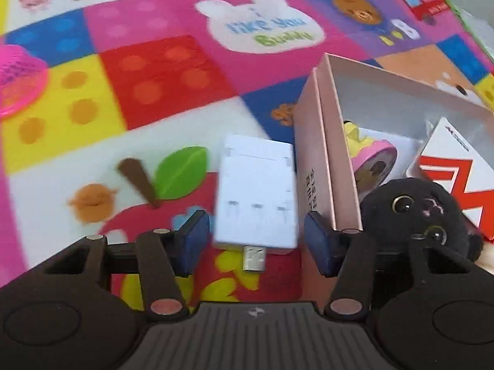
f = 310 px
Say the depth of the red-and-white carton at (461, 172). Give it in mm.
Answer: approximately 184 millimetres
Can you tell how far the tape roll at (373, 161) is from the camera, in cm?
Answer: approximately 18 centimetres
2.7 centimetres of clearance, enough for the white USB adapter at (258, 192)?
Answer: nope
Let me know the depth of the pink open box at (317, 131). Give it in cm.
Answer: approximately 18 centimetres
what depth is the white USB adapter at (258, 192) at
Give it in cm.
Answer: approximately 18 centimetres
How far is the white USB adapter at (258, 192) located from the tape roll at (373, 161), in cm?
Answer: approximately 7 centimetres
